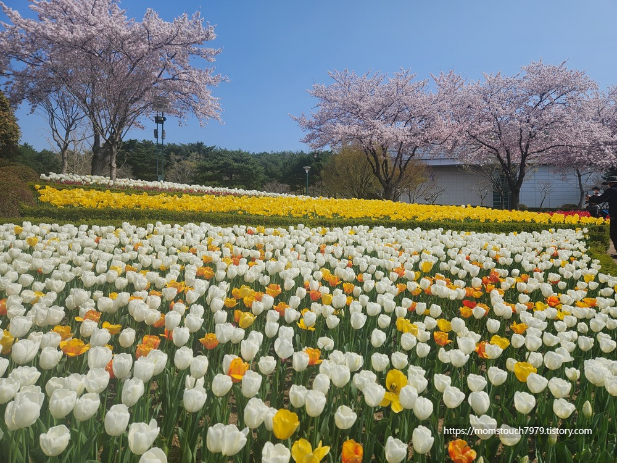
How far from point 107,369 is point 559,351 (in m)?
2.11

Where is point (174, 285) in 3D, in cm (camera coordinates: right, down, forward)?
(-96, 39, 290)

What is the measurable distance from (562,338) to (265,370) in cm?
166

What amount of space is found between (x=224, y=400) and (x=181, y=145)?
57180 millimetres

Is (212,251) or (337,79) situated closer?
(212,251)

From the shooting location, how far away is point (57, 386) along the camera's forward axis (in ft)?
4.77

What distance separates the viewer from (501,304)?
2701 millimetres

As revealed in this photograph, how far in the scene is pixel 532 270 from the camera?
5043 mm

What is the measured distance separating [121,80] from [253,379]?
2170 centimetres

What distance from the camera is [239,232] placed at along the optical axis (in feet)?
18.6

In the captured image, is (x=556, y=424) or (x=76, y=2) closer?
(x=556, y=424)

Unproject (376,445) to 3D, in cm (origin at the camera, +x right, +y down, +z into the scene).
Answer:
(27, 86, 161)

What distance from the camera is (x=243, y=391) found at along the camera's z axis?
1.47m

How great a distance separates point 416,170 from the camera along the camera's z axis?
3078 cm

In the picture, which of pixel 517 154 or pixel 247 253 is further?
pixel 517 154

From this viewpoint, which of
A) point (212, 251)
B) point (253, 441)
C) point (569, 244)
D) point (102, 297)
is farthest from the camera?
point (569, 244)

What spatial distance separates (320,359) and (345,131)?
21190 mm

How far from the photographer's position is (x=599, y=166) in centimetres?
2444

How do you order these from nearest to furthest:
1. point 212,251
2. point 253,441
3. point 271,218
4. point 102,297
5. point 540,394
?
point 253,441 → point 540,394 → point 102,297 → point 212,251 → point 271,218

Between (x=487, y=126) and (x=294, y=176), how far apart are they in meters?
26.2

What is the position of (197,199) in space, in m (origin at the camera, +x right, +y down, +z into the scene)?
(-2.83, -0.81, 10.17)

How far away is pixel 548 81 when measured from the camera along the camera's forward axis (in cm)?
2139

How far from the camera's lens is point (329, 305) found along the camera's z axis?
2723mm
